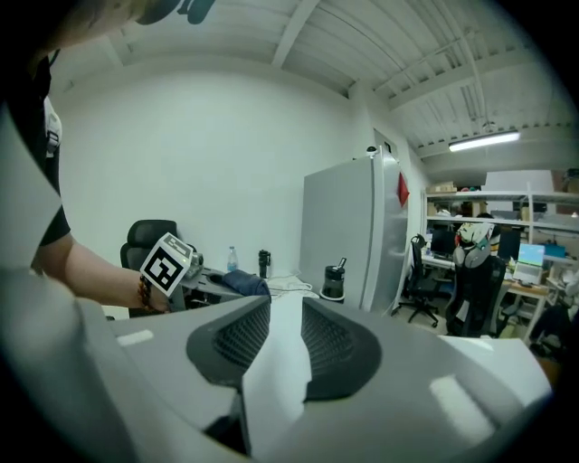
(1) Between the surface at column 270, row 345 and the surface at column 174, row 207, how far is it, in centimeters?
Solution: 96.0 cm
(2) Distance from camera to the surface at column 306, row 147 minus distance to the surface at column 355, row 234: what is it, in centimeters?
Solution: 42.6 cm
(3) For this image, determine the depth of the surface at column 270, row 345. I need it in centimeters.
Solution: 13.6 cm
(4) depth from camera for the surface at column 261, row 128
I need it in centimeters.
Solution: 88.0 cm
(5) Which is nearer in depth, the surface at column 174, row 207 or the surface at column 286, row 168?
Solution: the surface at column 174, row 207
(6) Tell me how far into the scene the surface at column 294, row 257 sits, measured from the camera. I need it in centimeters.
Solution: 104.6 cm
